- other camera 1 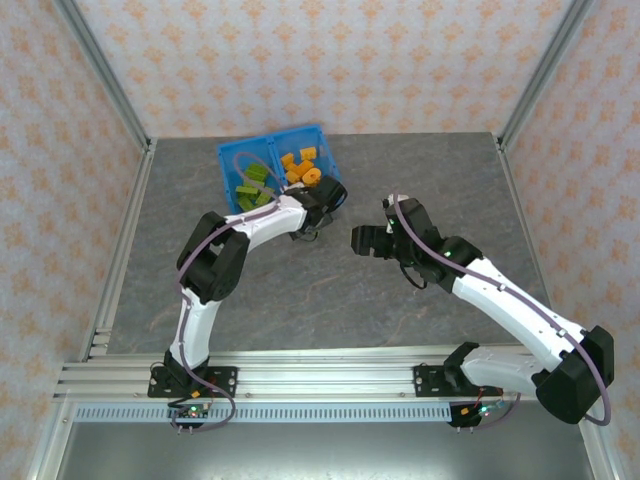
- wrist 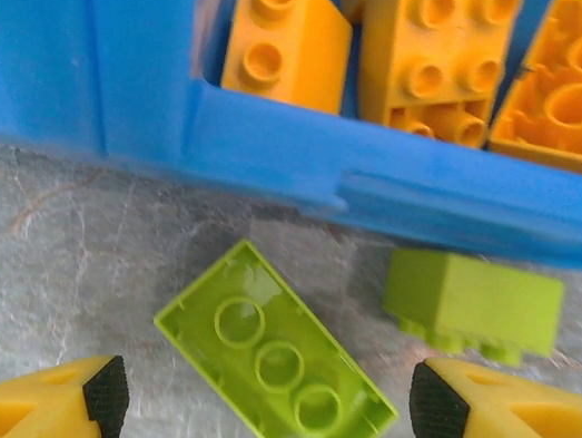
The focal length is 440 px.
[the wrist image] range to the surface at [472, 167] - 8 cm
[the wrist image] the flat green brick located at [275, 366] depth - 12 cm
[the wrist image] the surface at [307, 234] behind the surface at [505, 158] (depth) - 5 cm
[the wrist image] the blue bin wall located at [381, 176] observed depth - 8 cm
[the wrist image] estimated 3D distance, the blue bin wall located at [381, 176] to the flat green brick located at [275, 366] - 6 cm
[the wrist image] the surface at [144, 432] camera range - 12 cm
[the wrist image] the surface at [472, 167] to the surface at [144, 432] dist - 11 cm
